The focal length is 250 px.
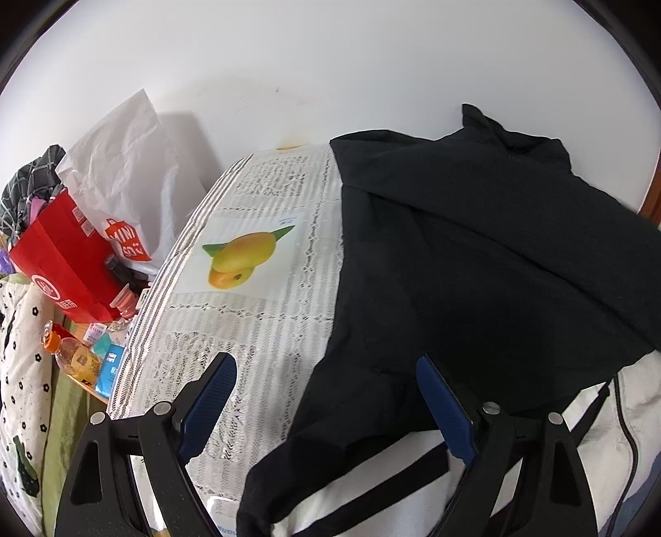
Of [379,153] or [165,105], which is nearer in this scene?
[379,153]

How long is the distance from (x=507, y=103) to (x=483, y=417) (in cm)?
39.7

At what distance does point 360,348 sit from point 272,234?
0.426 feet

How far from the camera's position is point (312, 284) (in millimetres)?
177

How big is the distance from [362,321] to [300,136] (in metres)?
0.301

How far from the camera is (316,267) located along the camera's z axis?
0.610 feet

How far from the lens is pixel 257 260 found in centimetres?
19.3

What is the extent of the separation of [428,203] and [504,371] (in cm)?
13.2

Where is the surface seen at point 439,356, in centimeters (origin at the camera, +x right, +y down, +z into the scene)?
(6.1, 3.8, 12.6)

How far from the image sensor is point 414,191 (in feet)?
0.597

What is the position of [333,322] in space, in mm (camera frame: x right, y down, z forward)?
(3, 21, 148)

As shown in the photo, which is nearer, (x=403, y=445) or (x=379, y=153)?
(x=403, y=445)

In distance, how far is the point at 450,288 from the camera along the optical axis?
0.518 feet

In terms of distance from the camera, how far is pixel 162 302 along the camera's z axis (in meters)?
0.179

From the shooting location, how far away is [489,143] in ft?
0.792

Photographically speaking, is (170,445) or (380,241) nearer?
(170,445)

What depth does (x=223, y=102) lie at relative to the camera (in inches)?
10.78

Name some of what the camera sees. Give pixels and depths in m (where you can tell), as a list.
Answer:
- white plastic bag (123,174): 0.241 m
- large black garment (474,256): 0.171 m
- red paper bag (62,264)
- orange-capped bottle (72,355)
- plain white wall (330,74): 0.243 m
- white lace cloth (264,289)
